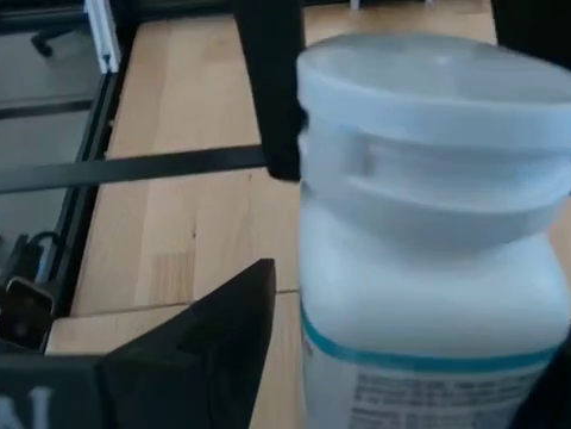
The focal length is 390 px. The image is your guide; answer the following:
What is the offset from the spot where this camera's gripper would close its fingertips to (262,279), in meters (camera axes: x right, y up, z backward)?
(-0.025, 0.002, 0.018)

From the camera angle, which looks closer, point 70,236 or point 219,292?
point 219,292

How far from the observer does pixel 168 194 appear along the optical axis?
1.195 ft

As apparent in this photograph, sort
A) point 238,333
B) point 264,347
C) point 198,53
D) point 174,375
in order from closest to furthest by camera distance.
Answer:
point 174,375 < point 238,333 < point 264,347 < point 198,53

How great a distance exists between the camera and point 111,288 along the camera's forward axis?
1.041 ft

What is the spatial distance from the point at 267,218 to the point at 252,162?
20.1 cm

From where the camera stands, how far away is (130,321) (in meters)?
0.25

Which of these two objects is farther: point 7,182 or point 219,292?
point 7,182

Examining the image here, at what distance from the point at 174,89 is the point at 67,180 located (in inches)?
13.40

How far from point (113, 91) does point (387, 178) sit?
1.553 feet

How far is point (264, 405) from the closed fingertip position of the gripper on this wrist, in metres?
0.14

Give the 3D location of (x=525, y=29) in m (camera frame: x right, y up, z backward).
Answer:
(0.042, 0.033, -0.063)

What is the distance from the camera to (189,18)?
1.755 ft

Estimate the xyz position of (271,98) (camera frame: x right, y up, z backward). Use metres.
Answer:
(-0.002, 0.018, -0.060)

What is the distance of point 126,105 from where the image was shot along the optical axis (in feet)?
1.45

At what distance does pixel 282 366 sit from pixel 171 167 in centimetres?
14.1

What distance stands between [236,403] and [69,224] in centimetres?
33.4

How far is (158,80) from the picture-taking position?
1.518 feet

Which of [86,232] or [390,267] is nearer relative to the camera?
[390,267]

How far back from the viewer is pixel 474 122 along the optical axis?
4.4 cm

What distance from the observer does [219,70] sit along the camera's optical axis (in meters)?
0.46

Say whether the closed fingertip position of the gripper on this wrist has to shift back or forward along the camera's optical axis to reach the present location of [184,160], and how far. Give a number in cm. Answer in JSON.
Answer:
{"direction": "forward", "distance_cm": 3.1}

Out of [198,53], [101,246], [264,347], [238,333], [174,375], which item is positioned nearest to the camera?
[174,375]

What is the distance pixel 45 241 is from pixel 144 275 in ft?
0.30

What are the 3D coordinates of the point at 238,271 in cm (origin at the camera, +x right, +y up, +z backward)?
(-3.7, -4.5, -31.3)

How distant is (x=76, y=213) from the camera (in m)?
0.36

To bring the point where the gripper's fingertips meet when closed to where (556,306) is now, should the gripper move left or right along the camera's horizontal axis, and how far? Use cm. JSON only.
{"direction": "right", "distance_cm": 1.9}
